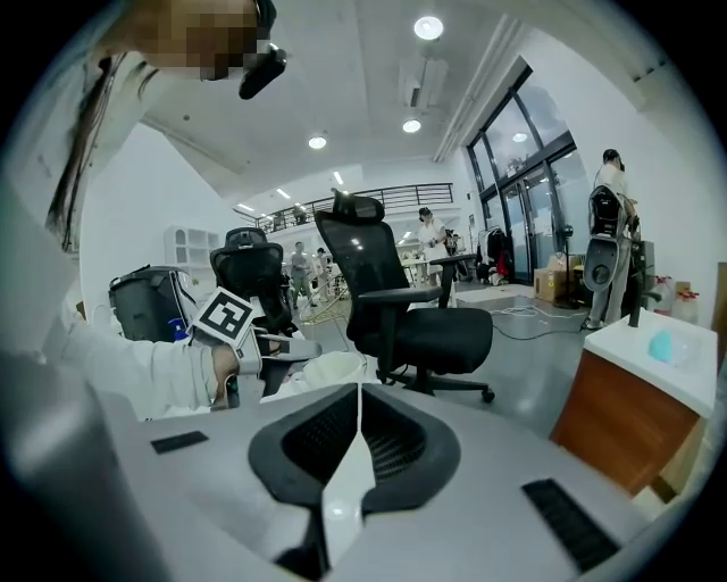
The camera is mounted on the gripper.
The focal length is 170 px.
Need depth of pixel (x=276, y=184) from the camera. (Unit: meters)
Roughly 4.986 m.
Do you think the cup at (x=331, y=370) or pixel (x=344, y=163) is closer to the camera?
the cup at (x=331, y=370)
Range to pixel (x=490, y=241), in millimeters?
It's roughly 3552 mm from the lens.
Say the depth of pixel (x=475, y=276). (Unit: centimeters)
About 453.6 cm.
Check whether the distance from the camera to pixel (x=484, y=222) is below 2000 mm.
no
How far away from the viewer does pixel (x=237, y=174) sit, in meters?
The depth is 4.318 m.
